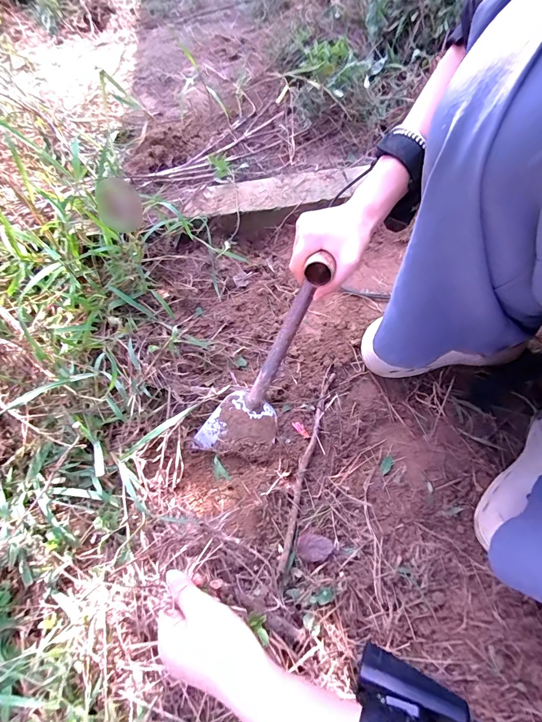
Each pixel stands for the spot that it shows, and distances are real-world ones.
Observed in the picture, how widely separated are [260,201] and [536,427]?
1.784 ft

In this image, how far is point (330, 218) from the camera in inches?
14.59

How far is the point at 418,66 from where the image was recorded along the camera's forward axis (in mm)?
742

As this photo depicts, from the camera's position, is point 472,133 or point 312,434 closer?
point 472,133

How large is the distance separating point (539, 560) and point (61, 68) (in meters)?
1.596

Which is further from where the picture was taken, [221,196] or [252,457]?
[221,196]

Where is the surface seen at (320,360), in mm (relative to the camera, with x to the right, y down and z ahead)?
(76, 0, 532)

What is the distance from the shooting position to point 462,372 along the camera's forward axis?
1.703ft

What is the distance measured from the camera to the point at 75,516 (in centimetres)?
45.8

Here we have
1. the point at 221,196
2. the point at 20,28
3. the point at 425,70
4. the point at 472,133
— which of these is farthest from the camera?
the point at 20,28

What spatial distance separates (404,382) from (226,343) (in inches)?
10.91

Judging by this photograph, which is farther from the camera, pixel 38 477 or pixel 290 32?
pixel 290 32

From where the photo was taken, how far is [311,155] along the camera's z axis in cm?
75.6

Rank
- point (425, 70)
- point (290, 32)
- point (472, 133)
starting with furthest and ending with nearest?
point (290, 32) → point (425, 70) → point (472, 133)

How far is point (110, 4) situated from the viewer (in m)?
1.281

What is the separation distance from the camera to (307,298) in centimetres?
38.9

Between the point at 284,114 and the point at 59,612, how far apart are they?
995mm

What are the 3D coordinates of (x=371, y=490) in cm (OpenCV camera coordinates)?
(13.0, 16.7, 45.0)

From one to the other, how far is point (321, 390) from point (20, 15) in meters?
1.689

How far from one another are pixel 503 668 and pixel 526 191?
0.463 meters

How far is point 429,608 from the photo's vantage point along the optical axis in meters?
0.389

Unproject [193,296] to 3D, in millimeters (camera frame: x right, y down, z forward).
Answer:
(-126, -104, 567)

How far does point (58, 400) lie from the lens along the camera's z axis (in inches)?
18.17
